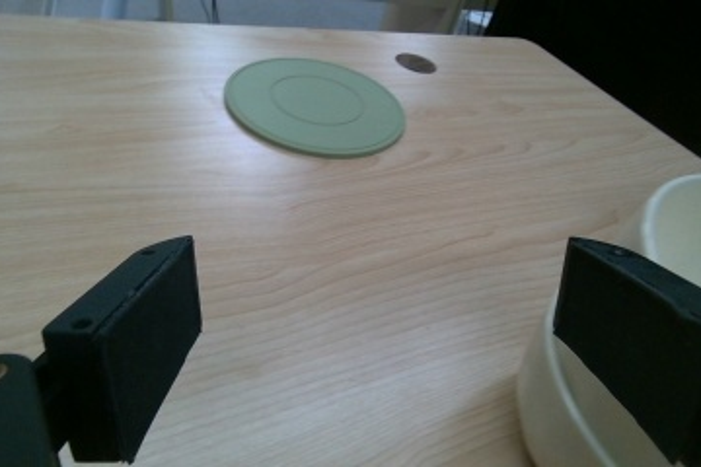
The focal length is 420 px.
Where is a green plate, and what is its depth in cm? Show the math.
Location: (308, 102)
Edge pixels: (227, 89), (403, 124)
Apparent span = sqrt((403 - 227)^2 + (124 - 89)^2) = 179 px
Real span: about 15.3 cm
Depth = focal length * real span / apparent span = 420 * 15.3 / 179 = 35.9 cm
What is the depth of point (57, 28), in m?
0.38
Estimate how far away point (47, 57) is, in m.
0.34
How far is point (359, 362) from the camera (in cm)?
21.2
